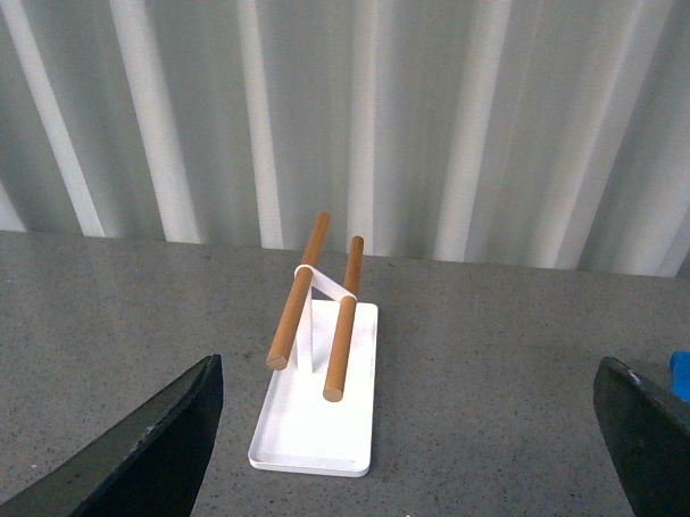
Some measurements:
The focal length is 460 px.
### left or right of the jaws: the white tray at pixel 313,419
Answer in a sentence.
Pretty sure it's left.

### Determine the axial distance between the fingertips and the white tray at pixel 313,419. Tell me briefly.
9.0 in forward.

